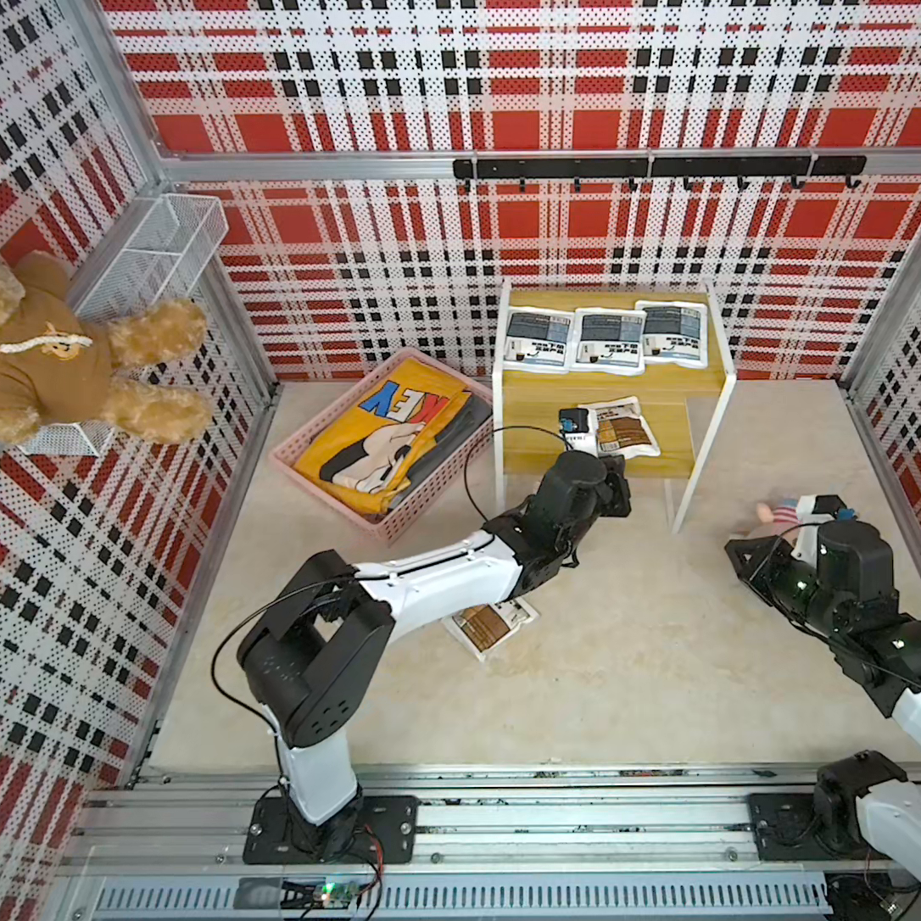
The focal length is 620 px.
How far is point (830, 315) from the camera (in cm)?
116.8
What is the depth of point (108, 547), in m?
0.820
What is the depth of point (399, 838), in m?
0.739
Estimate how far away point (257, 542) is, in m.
1.016
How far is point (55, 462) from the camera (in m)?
0.735
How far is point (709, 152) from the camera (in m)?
0.924
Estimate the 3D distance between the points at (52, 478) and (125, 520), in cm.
14.5
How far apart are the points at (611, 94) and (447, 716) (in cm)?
87.9
